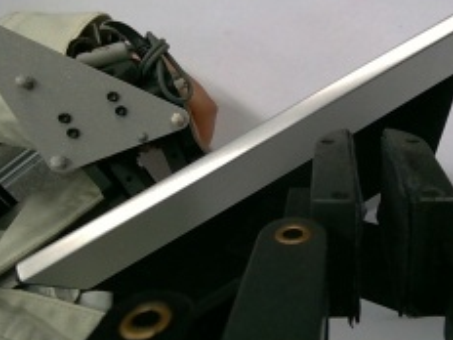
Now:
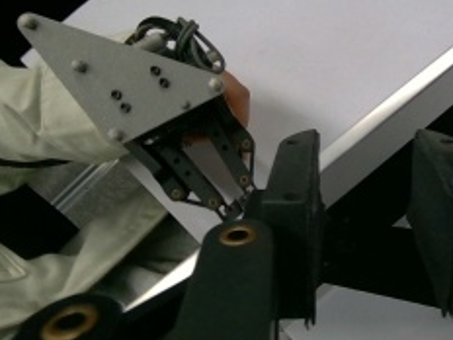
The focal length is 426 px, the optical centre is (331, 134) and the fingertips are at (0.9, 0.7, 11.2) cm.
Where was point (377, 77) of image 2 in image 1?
[343, 69]
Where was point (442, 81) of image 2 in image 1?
[403, 67]
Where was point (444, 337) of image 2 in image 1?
[398, 337]
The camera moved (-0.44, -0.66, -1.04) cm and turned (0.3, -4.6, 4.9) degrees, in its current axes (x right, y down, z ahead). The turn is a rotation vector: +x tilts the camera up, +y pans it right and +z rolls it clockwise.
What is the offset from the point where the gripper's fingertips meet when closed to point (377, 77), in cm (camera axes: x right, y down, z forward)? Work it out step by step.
In image 1: (343, 69)
Lens distortion: small
Without the rotation = (343, 69) rotated by (-0.3, 4.6, -4.9) degrees = (372, 69)
Parallax in y = 69 - 77 = -8 px, too small to triangulate
Depth ≈ 36.1 cm
Right of the camera = (x - centre x) * depth / focal length = (377 - 331) * 36.1 / 426 = 3.9 cm
Down from the camera = (y - centre y) * depth / focal length = (77 - 134) * 36.1 / 426 = -4.8 cm
From the fingertips = (right, down, depth) - fingertips = (3.9, -4.8, 36.1) - (0.9, 0.7, 11.2) = (3.0, -5.5, 24.9) cm
Would the fingertips close on that exact spot? no
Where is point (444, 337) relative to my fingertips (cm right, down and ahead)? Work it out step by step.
In image 1: (398, 337)
Lens distortion: small
Without the rotation = (398, 337) rotated by (-0.3, 4.6, -4.9) degrees = (451, 335)
Parallax in x = 451 - 444 = 7 px, too small to triangulate
Depth ≈ 24.1 cm
Right of the camera = (x - centre x) * depth / focal length = (444 - 331) * 24.1 / 426 = 6.4 cm
Down from the camera = (y - centre y) * depth / focal length = (337 - 134) * 24.1 / 426 = 11.5 cm
From the fingertips = (right, down, depth) - fingertips = (6.4, 11.5, 24.1) - (0.9, 0.7, 11.2) = (5.5, 10.8, 12.9) cm
Would the fingertips close on that exact spot? no
